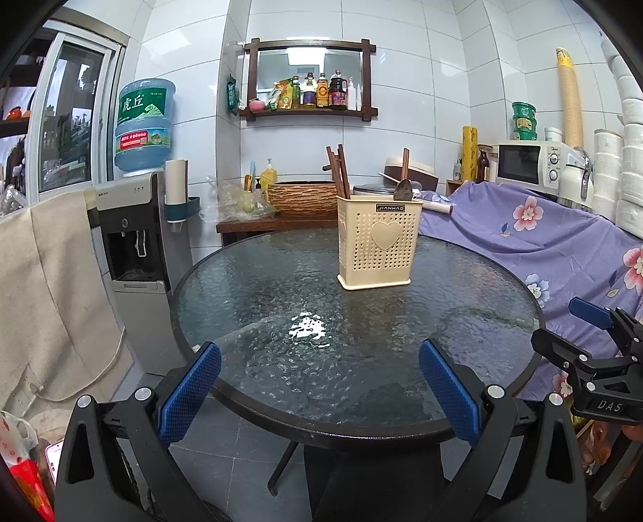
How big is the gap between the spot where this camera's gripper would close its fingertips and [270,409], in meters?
0.13

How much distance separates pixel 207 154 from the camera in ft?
2.97

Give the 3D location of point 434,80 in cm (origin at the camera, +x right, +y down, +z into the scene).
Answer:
(73.7, -122.8, 112.2)

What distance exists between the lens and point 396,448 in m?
0.17

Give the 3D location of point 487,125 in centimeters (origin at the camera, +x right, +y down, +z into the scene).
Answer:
(103.0, -89.7, 107.4)

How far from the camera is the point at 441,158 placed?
4.393 ft

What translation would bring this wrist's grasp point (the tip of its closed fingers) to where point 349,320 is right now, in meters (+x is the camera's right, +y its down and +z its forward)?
(0.041, 0.038, 0.220)

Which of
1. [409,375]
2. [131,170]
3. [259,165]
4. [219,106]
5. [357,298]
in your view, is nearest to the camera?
[409,375]

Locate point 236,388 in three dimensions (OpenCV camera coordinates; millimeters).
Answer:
(-88, 123, 226)

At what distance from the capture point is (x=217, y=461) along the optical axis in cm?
67.1

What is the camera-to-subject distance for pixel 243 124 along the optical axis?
3.952 ft

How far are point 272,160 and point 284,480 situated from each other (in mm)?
1543

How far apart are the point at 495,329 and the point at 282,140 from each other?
4.462ft

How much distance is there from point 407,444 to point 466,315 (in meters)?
0.26

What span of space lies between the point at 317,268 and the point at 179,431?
18.61 inches

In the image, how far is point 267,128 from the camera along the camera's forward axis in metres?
1.23

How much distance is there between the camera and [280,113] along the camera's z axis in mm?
1155

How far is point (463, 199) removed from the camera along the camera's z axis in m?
1.13

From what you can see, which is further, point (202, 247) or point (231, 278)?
point (202, 247)

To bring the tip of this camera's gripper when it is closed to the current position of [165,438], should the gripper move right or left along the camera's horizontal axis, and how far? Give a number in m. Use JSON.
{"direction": "left", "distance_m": 0.049}

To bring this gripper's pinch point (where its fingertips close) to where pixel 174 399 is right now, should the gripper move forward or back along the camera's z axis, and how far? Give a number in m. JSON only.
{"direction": "back", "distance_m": 0.065}

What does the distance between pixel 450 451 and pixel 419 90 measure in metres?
1.92

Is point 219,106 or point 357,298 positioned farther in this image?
point 219,106

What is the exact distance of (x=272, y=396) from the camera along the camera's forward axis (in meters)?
0.22

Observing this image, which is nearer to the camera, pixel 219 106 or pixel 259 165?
pixel 219 106

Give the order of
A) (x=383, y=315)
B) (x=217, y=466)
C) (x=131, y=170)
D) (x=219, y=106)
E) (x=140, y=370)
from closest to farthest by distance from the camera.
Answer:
(x=383, y=315) → (x=217, y=466) → (x=131, y=170) → (x=219, y=106) → (x=140, y=370)

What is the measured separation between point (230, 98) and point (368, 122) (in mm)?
791
